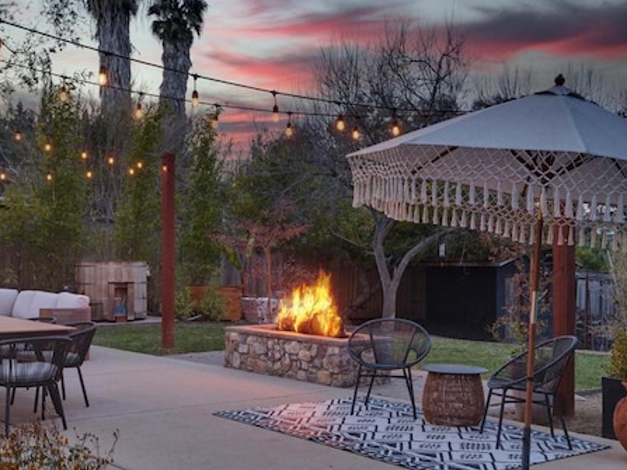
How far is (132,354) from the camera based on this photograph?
10.6 metres

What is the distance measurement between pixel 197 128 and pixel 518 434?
1405 cm

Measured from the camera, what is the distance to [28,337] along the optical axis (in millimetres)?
6667

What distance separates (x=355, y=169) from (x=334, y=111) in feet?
32.6

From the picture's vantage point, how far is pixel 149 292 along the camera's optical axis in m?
16.7

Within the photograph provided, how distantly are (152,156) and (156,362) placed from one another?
771 cm

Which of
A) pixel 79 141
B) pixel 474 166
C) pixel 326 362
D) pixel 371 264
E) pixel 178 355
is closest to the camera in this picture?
pixel 474 166

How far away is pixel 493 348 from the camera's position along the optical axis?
42.9 feet

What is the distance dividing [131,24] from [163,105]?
18.3 feet

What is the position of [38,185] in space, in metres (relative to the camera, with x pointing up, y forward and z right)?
(0.93, 15.91, -5.23)

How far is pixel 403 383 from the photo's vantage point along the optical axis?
336 inches

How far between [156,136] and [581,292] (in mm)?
8822

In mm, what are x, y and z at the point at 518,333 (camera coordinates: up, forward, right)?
(-985, 8521, 2050)

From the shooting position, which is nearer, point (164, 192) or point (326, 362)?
point (326, 362)

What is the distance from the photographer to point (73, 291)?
15.0 meters

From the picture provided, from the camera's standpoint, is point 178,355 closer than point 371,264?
Yes

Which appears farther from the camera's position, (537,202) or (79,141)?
(79,141)

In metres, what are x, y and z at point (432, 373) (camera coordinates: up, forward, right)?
(-1.03, 6.29, 0.89)

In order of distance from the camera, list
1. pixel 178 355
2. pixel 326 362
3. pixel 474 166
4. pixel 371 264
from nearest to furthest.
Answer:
1. pixel 474 166
2. pixel 326 362
3. pixel 178 355
4. pixel 371 264

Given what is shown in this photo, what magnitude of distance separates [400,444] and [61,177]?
1044 centimetres

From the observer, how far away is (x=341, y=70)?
49.7 ft

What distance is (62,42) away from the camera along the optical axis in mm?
8926

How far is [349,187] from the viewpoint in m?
15.3
